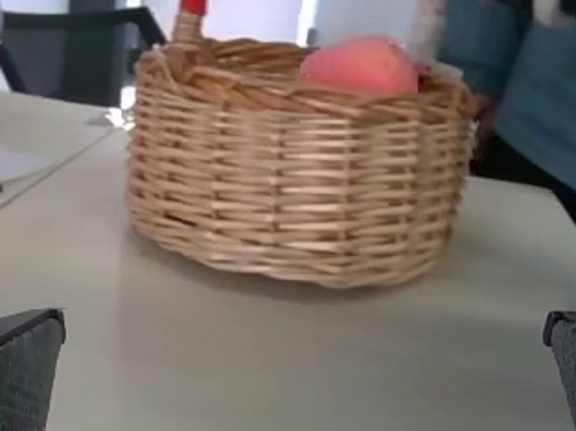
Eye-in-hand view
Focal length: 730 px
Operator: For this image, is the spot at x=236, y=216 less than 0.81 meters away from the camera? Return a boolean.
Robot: True
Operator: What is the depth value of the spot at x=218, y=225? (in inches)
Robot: Approximately 14.6 inches.
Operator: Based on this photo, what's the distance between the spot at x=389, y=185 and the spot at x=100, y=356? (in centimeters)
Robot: Approximately 16.7 centimeters.
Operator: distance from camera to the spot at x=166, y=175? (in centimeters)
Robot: Approximately 38.2 centimeters.
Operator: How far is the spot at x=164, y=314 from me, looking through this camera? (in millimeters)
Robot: Approximately 338 millimeters.
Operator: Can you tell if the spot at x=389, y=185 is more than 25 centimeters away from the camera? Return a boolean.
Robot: True
